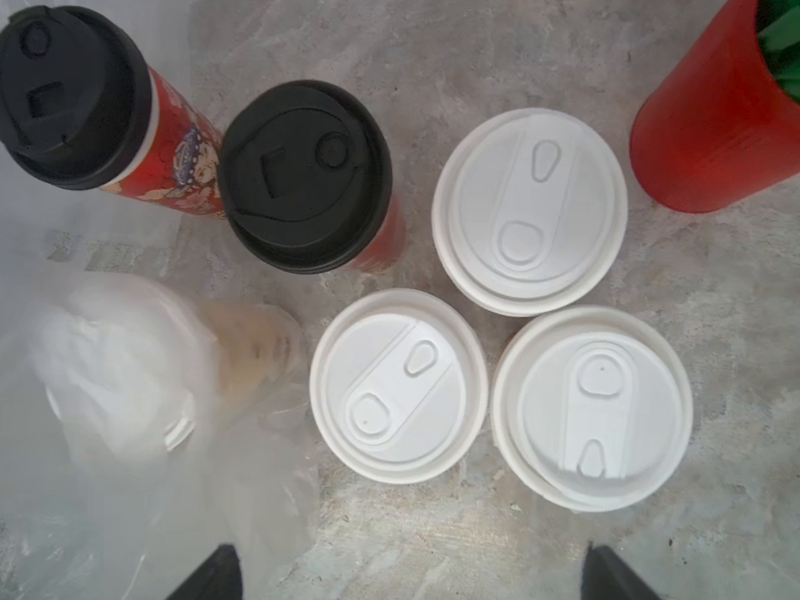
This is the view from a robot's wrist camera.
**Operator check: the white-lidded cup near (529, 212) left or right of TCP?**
right

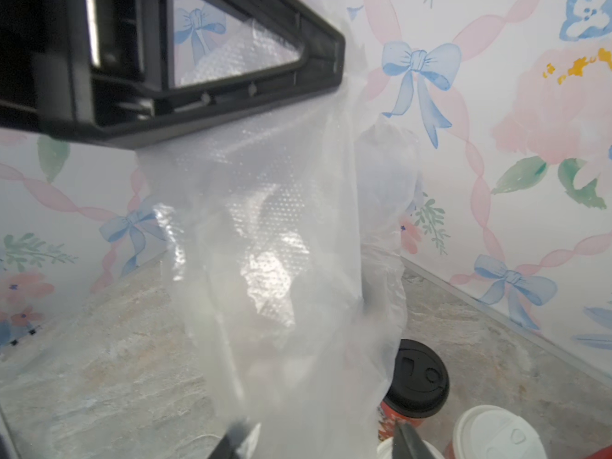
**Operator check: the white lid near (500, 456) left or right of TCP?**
right

